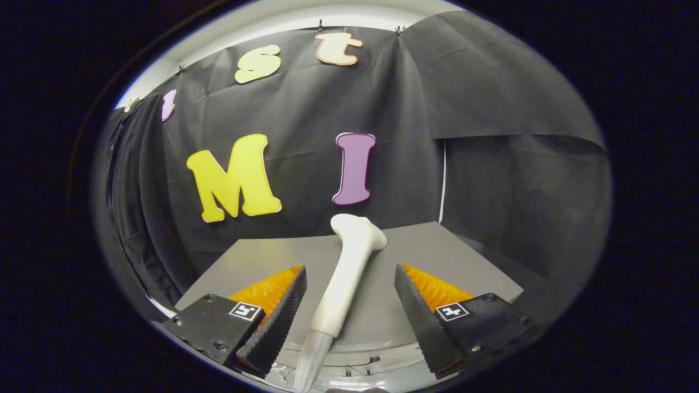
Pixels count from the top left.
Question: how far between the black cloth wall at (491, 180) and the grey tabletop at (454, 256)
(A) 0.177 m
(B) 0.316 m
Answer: (B)

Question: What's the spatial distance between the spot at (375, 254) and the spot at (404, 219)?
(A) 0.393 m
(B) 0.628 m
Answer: (A)

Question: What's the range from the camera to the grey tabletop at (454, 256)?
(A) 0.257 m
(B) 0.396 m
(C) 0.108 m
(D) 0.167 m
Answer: (A)

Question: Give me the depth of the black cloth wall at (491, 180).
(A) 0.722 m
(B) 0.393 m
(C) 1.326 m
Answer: (B)

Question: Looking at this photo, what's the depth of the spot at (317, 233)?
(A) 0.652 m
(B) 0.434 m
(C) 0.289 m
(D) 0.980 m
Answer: (A)

